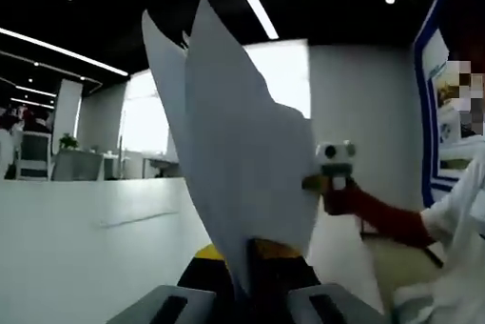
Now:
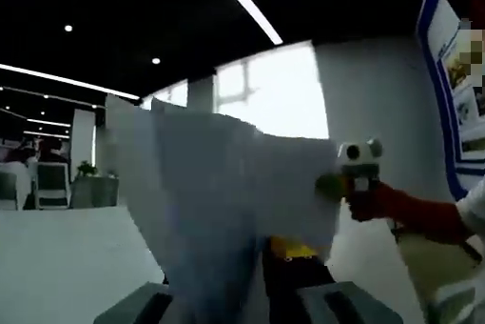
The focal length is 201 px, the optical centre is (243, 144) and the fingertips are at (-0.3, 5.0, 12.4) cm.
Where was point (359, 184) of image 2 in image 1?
[337, 183]
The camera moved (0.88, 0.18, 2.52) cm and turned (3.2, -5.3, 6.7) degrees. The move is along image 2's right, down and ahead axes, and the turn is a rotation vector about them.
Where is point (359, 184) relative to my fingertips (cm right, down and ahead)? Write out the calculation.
Match in image 1: (337, 183)
Lens distortion: too large to triangulate
Depth ≈ 29.4 cm
Right of the camera ≈ 19.7 cm
Down from the camera ≈ 6.7 cm
From the fingertips = (right, down, depth) - fingertips = (19.7, 6.7, 29.4) - (-0.3, 5.0, 12.4) = (20.0, 1.7, 17.0) cm
Would the fingertips close on that exact spot? no
